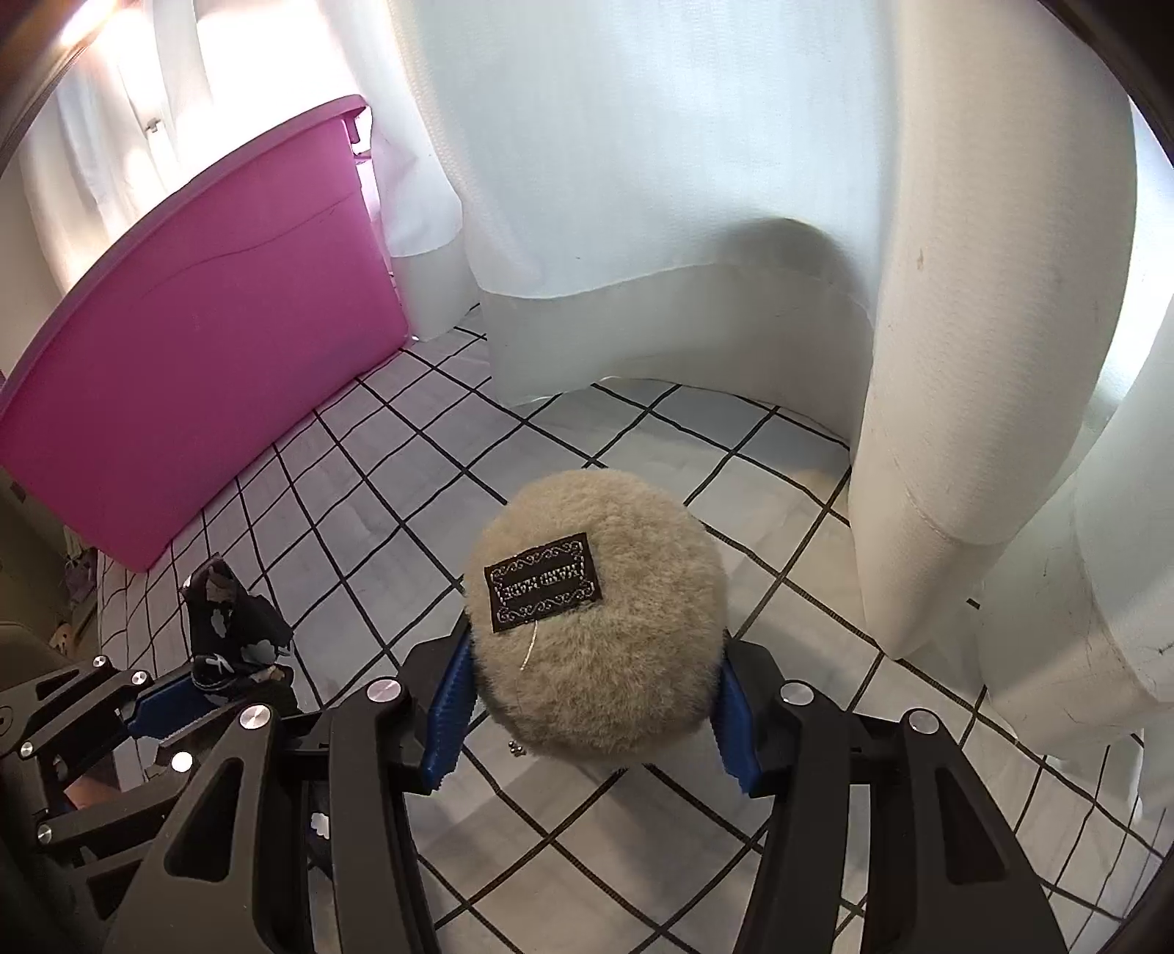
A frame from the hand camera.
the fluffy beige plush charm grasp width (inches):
2
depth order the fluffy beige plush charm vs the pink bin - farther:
pink bin
